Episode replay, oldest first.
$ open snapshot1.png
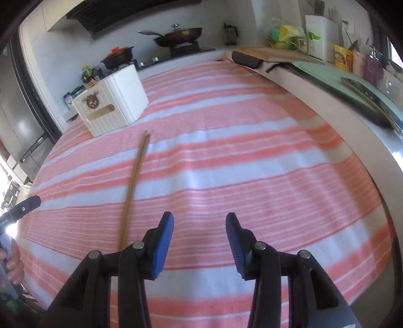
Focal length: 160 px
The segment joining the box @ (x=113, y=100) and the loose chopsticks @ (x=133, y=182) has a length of 20.1 cm.
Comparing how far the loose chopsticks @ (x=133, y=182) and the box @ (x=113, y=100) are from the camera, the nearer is the loose chopsticks.
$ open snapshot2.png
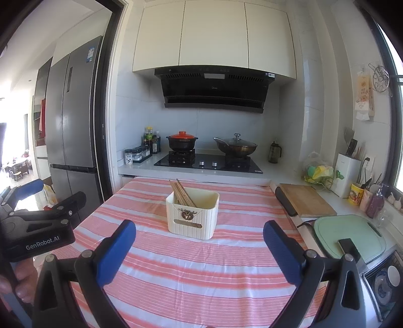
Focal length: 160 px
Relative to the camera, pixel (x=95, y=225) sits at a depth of 47.5 cm.
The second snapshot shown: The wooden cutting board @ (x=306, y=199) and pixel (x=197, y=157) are 90.9 cm apart.
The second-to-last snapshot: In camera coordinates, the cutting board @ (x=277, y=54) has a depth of 30.2 cm.
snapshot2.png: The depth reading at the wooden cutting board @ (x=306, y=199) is 58.8 cm.
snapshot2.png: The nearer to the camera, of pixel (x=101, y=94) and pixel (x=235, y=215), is pixel (x=235, y=215).
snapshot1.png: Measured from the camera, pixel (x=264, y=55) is 29.2 cm away.
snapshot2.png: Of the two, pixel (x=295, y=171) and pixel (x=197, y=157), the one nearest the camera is pixel (x=295, y=171).
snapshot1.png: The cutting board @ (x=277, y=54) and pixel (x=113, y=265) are 53.6 cm apart.
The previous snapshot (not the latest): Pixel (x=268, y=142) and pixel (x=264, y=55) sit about 30.0 cm from each other.
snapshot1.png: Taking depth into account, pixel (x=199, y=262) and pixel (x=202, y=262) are 0.2 cm apart.
